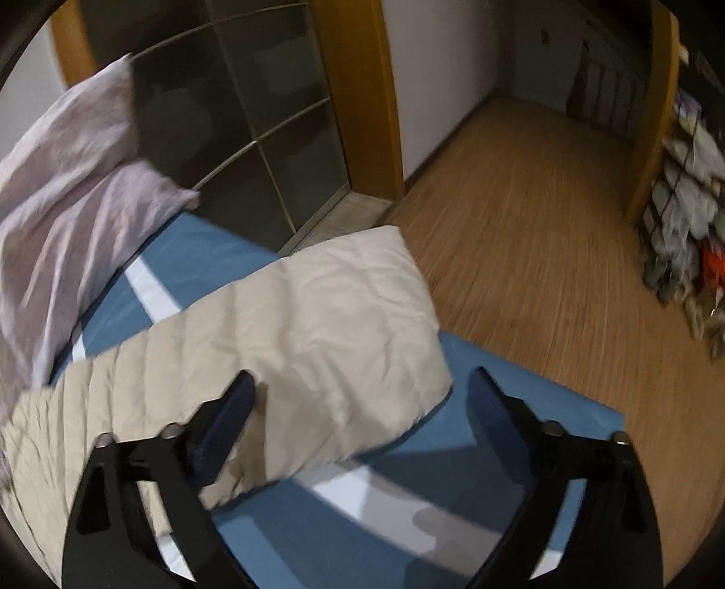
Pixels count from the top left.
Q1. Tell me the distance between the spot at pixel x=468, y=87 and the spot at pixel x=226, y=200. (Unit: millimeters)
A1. about 2084 millimeters

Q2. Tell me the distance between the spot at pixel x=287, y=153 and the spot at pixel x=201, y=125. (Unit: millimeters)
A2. about 443 millimeters

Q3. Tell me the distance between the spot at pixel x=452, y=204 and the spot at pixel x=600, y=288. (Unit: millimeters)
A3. about 924 millimeters

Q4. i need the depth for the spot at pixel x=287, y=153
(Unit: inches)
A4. about 42.9 inches

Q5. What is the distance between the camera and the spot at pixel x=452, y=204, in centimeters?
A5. about 144.1 centimeters

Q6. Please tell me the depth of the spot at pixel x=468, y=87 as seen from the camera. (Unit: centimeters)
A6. about 171.2 centimeters

